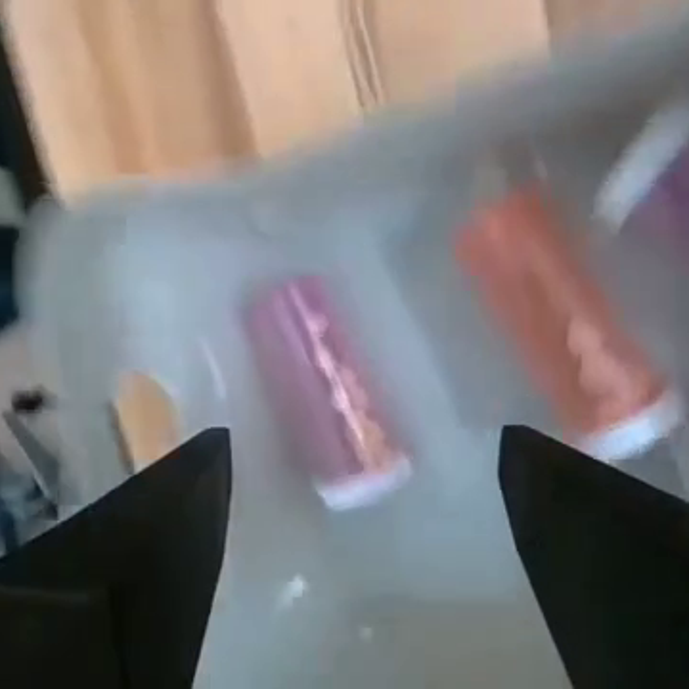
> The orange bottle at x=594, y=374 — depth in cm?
roughly 15.3 centimetres
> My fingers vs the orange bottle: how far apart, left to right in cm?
5.8 centimetres right
